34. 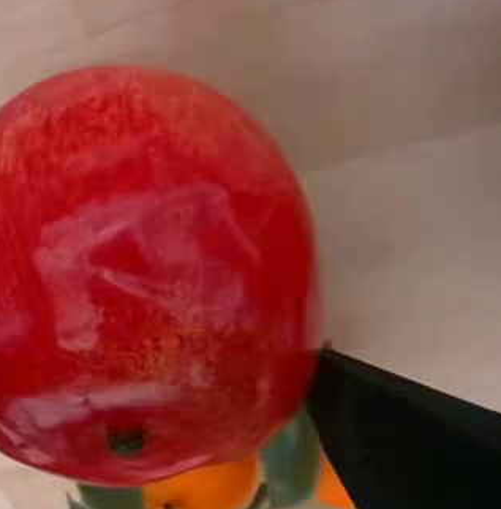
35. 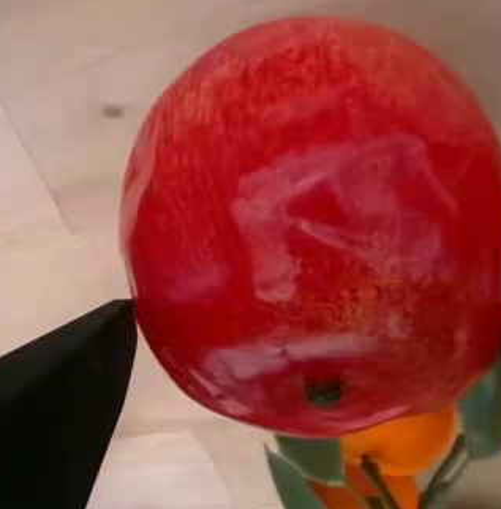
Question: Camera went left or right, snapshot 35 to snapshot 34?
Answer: Right.

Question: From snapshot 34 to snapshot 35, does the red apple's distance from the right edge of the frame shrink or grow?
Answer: Shrink.

